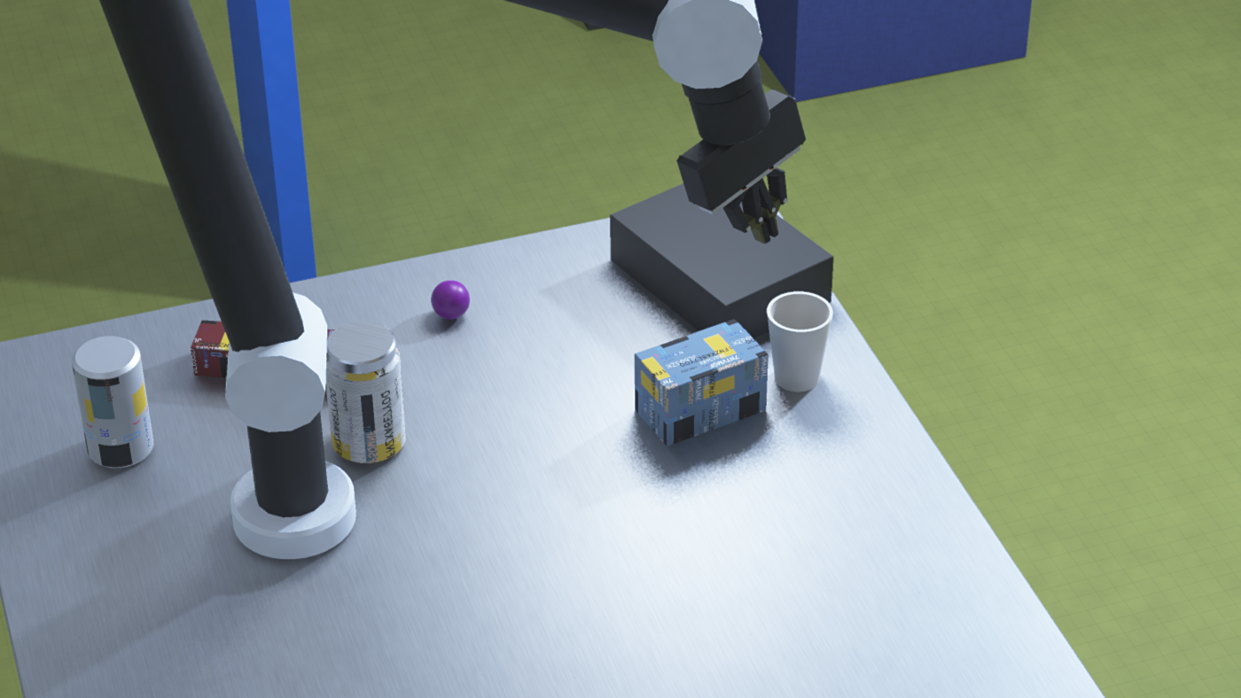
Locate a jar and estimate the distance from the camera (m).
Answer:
(364, 392), 2.551 m

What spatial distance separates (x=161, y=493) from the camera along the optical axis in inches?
101.62

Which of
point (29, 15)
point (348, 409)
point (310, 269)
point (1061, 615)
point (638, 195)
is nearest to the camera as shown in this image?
point (348, 409)

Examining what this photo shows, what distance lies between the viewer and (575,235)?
114.82 inches

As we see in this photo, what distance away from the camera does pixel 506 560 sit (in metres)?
2.503

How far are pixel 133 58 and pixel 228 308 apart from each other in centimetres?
27.0

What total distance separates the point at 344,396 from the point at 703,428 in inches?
14.34

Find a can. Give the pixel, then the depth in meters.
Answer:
(113,401), 2.554 meters

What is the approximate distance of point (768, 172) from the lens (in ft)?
7.665

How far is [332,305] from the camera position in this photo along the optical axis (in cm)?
281.9

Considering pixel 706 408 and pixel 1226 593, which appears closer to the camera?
pixel 706 408

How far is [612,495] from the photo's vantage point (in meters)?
2.574

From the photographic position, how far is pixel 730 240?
2801mm

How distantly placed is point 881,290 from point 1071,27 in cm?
90.9

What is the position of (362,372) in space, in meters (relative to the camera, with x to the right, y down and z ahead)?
(-0.249, 0.023, 2.539)

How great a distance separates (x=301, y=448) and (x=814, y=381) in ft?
1.824

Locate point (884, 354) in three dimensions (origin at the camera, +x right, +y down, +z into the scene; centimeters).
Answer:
(41.3, 0.9, 411.1)

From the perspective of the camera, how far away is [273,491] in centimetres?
248.3

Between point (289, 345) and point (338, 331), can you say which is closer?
point (289, 345)
